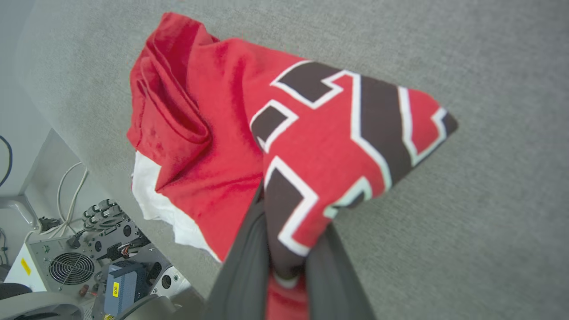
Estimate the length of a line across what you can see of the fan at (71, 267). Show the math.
Physical size ≈ 9.7 cm
Opposite edges: (71, 252), (71, 285)
Size in the image = 285 - 252 = 33 px
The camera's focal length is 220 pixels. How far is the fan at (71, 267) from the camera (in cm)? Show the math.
Distance = focal length × physical size / size in the image = 220 × 9.7 / 33 = 64.7 cm
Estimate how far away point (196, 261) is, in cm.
19.6
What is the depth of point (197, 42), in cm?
13.9
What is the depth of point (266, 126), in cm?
8.8
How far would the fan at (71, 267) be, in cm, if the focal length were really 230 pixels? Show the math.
Distance = focal length × physical size / size in the image = 230 × 9.7 / 33 = 67.6 cm
